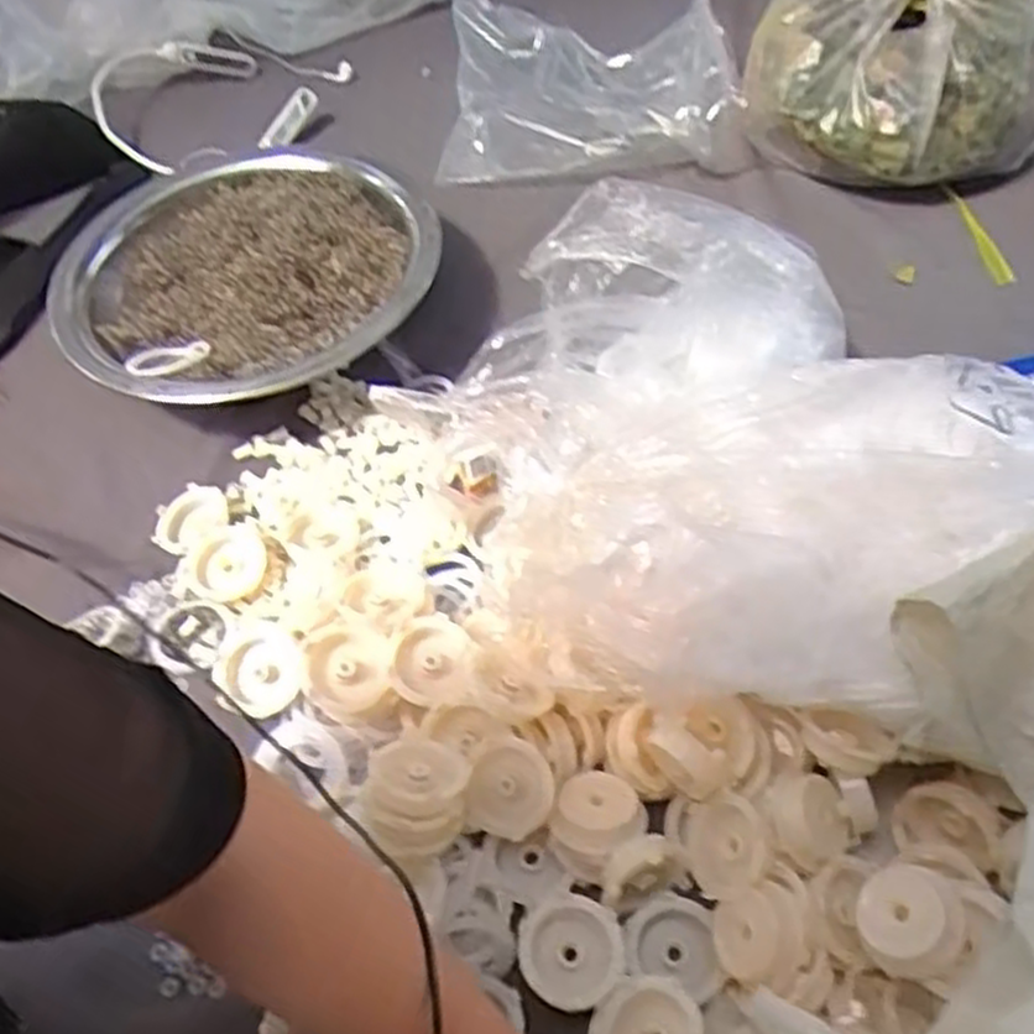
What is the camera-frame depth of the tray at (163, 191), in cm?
79.4
